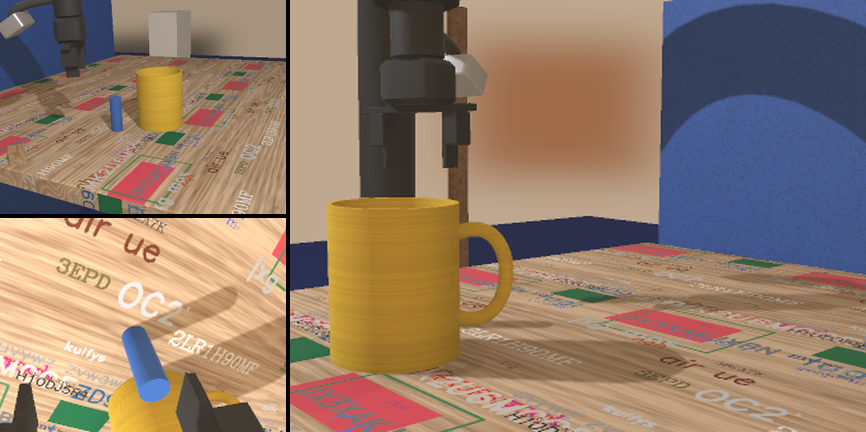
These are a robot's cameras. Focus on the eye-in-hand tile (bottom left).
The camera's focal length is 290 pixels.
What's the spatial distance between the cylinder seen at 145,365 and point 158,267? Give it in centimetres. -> The distance is about 7.2cm.
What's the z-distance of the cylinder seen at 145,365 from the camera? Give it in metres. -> Looks like 0.193m.
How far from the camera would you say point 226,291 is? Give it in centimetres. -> It's 23.9cm away.
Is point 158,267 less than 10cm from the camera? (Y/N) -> N.
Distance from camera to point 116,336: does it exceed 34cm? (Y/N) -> N.
